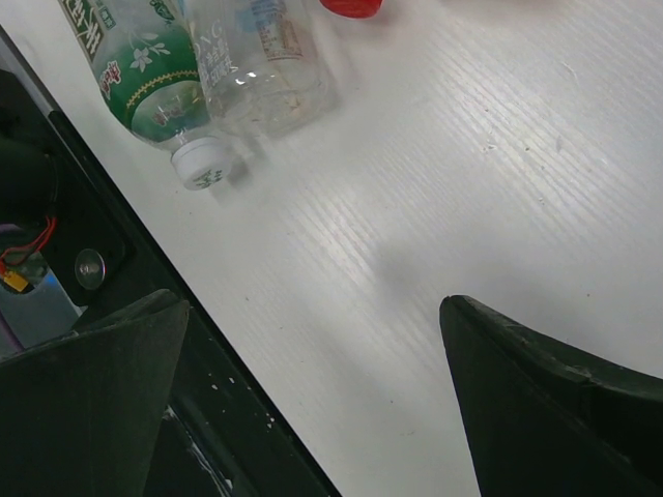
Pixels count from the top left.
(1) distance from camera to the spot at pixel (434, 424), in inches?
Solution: 9.7 inches
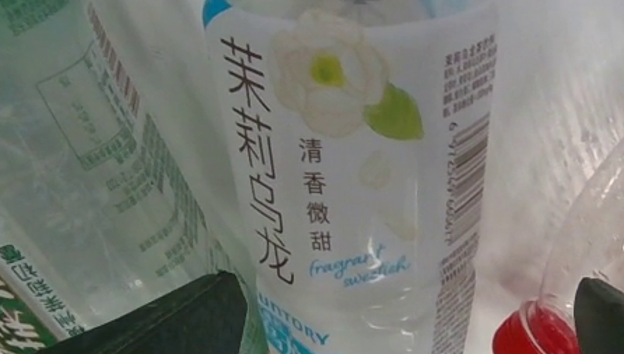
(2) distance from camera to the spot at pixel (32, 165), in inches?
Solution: 5.3 inches
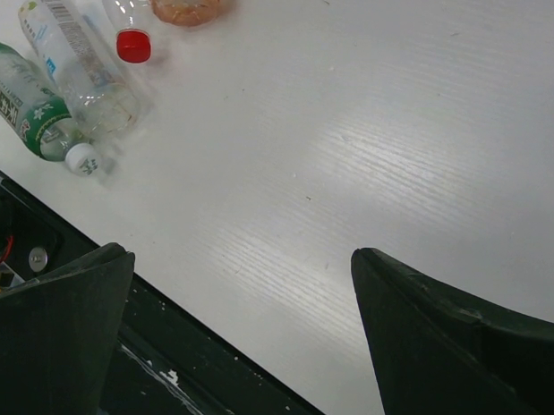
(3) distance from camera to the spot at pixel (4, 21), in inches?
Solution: 19.2 inches
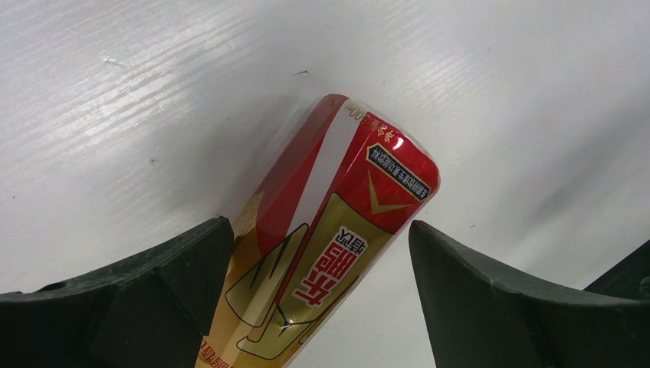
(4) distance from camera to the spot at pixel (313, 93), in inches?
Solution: 7.3 inches
